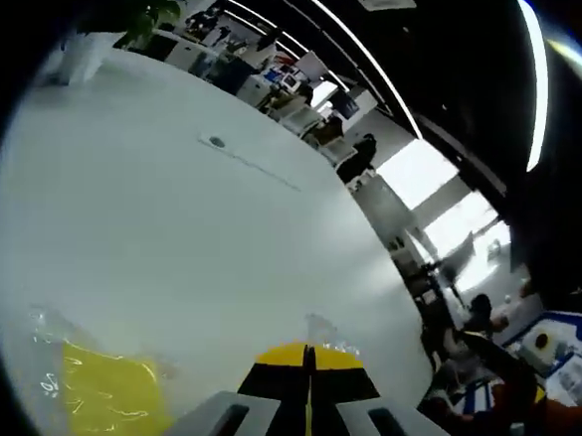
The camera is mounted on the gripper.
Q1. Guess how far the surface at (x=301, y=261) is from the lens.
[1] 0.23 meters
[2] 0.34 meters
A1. [2] 0.34 meters

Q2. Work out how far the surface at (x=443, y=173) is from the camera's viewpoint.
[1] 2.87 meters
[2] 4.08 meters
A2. [2] 4.08 meters

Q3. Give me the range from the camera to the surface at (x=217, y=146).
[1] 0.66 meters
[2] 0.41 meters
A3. [2] 0.41 meters

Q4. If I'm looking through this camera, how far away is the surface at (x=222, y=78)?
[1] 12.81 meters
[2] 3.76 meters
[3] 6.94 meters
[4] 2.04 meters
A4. [4] 2.04 meters

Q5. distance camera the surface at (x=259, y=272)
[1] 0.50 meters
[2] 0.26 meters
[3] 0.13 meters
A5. [2] 0.26 meters

